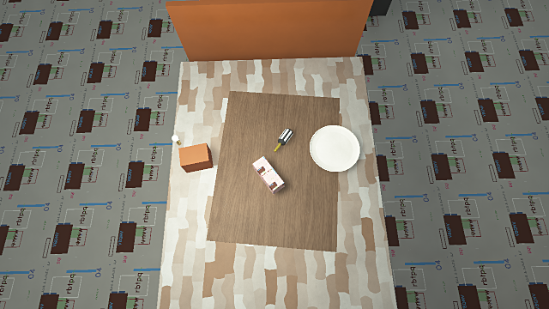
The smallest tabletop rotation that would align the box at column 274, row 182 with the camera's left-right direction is 53 deg.
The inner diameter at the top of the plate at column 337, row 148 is 145 millimeters.
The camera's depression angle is 70 deg.
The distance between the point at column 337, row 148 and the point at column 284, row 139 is 162 millimeters.
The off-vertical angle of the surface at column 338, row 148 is 90 deg.
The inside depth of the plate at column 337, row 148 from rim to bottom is 9 millimeters.
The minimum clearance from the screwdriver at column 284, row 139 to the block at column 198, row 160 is 185 millimeters.
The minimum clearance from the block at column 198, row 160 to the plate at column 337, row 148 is 290 millimeters.
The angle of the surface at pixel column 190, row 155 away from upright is 90 deg.
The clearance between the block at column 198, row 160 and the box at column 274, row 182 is 120 millimeters.
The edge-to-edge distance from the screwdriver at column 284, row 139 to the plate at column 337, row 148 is 57 millimeters.
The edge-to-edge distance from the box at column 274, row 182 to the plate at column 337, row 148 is 116 millimeters.
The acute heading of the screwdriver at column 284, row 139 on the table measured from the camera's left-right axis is 55 deg.
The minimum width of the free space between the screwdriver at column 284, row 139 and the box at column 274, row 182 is 40 millimeters.
